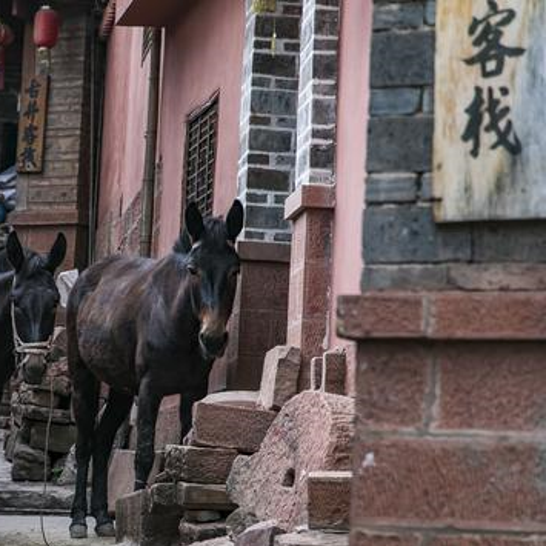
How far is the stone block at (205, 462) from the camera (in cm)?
1862.5
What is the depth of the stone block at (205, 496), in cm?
1840.6
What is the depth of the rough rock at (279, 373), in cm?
1928.1
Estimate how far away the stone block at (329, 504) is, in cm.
1364.1
